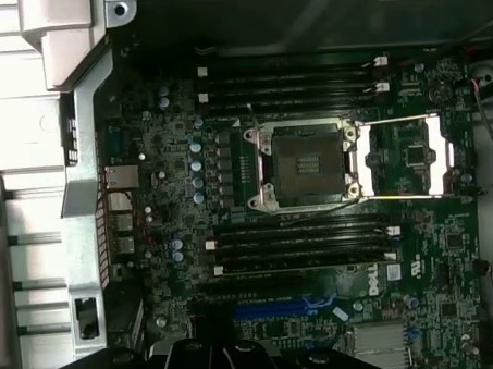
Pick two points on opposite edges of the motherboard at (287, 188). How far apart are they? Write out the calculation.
Physical size ≈ 24.1 cm
Edge pixels: (282, 57), (295, 348)
Apparent size = sqrt((295 - 282)^2 + (348 - 57)^2) = 291 px
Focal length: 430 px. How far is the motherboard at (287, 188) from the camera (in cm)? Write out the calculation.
Depth = focal length * physical size / apparent size = 430 * 24.1 / 291 = 35.6 cm
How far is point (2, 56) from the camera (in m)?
0.36
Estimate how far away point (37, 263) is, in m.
0.37
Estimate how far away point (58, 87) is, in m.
0.21
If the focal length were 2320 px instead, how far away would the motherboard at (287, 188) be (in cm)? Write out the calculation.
Depth = focal length * physical size / apparent size = 2320 * 24.1 / 291 = 192.1 cm
